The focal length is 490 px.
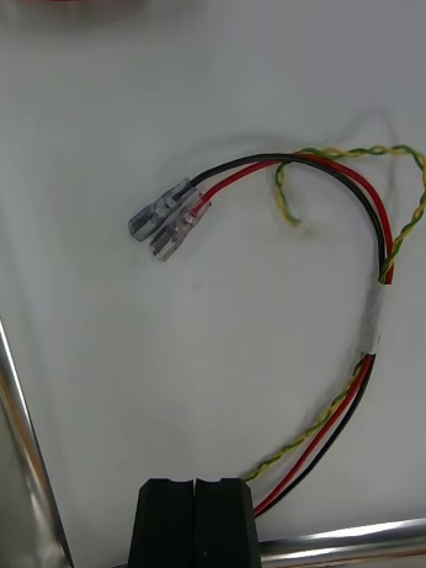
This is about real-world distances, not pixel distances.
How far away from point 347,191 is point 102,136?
7.2cm

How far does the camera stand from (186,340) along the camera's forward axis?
0.16m

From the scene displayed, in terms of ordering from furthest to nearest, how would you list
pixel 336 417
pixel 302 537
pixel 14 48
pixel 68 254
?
pixel 302 537 > pixel 336 417 > pixel 68 254 > pixel 14 48

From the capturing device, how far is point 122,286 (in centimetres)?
14.9

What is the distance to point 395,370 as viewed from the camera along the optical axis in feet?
0.55

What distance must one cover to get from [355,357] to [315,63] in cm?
9.3

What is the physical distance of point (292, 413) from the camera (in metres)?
0.17

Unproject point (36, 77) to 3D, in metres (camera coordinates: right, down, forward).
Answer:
(-0.047, -0.055, 0.125)

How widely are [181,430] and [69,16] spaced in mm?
132

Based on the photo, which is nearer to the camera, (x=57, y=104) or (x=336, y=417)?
(x=57, y=104)

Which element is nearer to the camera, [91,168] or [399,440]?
[91,168]

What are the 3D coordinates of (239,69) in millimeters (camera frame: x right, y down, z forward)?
(7, -58, 127)

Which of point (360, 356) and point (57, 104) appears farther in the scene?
point (360, 356)

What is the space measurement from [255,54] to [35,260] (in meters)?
0.09

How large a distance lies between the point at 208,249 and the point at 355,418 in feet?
0.27

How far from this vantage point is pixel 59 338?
0.15m

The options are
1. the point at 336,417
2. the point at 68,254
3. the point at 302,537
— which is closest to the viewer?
the point at 68,254

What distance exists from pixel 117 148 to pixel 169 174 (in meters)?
0.02

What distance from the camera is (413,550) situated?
0.19 m

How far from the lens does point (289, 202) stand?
14.2 cm

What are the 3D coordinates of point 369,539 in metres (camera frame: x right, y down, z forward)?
(0.060, 0.097, 0.191)

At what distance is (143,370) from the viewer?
0.527 ft

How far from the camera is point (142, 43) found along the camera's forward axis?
0.12 metres
